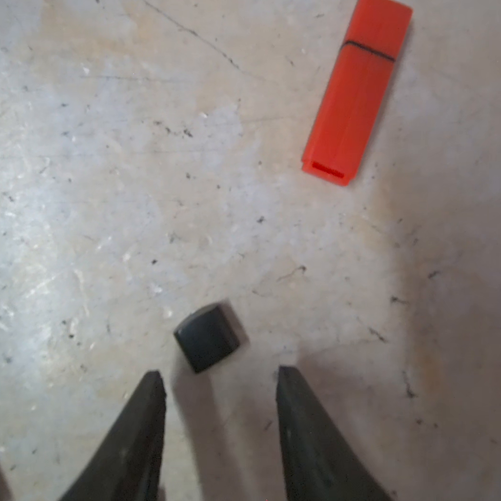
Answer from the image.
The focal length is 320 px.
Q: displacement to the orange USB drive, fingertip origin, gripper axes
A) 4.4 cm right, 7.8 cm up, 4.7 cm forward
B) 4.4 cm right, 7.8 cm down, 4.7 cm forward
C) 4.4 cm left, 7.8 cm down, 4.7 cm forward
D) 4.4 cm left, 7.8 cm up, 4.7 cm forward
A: A)
